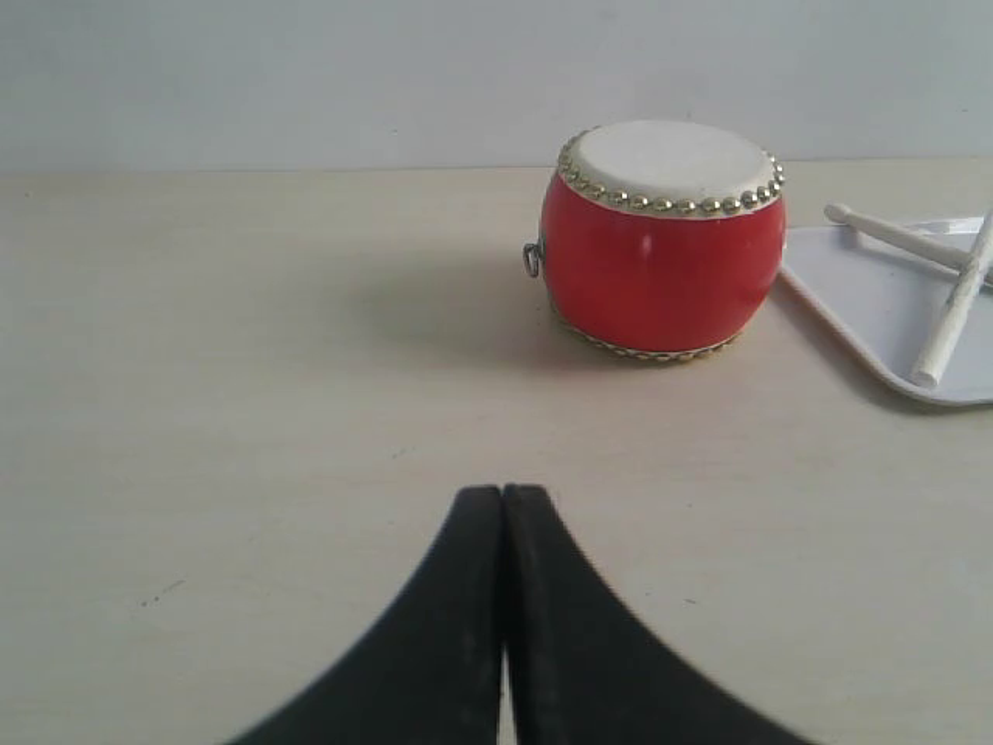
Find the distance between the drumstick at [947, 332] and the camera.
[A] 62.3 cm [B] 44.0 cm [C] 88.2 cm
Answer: [B] 44.0 cm
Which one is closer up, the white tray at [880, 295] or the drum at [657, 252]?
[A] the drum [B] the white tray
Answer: [A] the drum
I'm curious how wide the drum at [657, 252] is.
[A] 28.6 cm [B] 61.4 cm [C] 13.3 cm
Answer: [C] 13.3 cm
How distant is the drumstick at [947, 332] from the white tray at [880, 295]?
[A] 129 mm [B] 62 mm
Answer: [B] 62 mm
